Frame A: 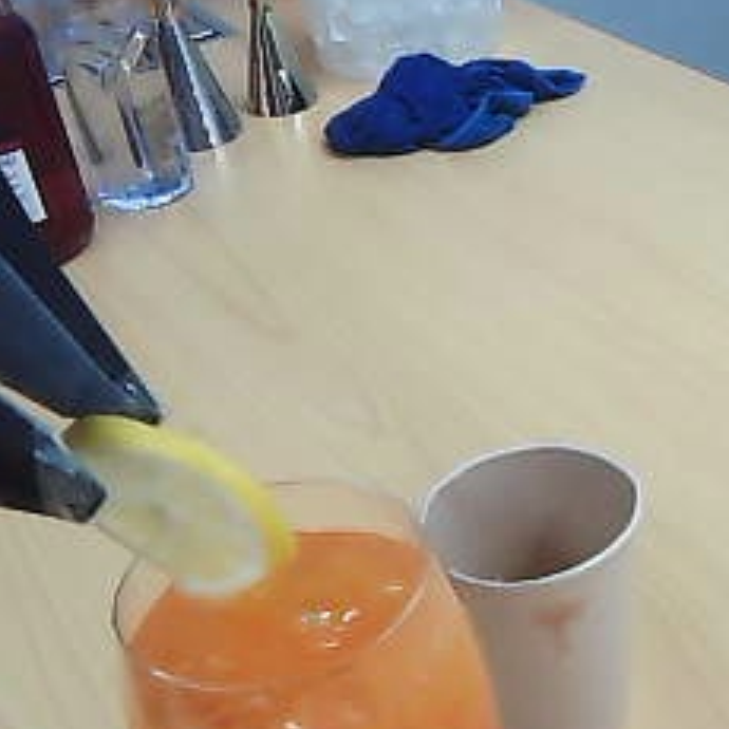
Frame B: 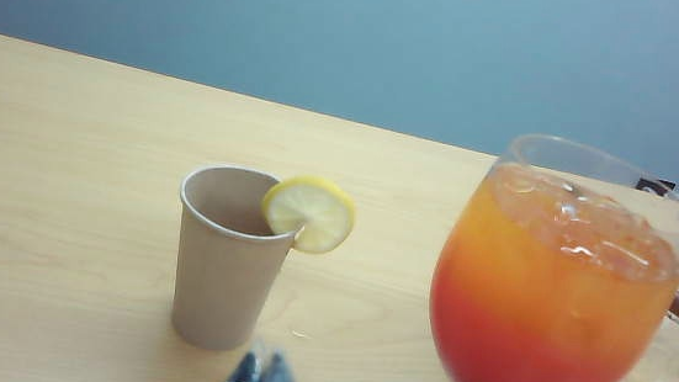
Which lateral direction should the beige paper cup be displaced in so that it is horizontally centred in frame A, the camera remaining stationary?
left
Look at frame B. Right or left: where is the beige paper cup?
left
